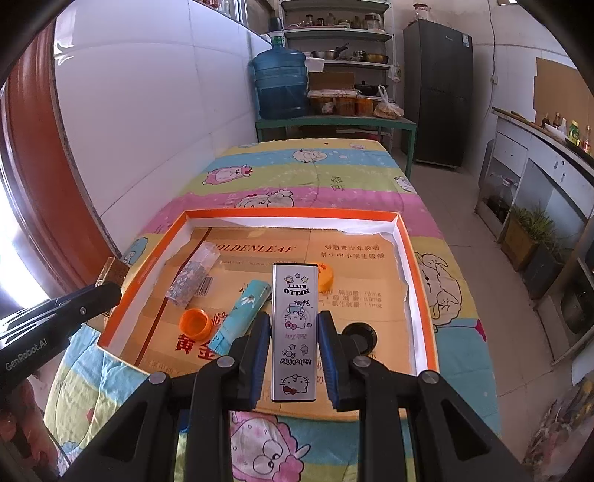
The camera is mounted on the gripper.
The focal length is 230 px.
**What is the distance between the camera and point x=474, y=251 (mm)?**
946

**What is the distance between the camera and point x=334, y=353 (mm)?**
84

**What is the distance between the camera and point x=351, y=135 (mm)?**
1609

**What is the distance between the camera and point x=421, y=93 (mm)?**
1332

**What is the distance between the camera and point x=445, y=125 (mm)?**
1483

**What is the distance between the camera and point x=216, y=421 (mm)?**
49

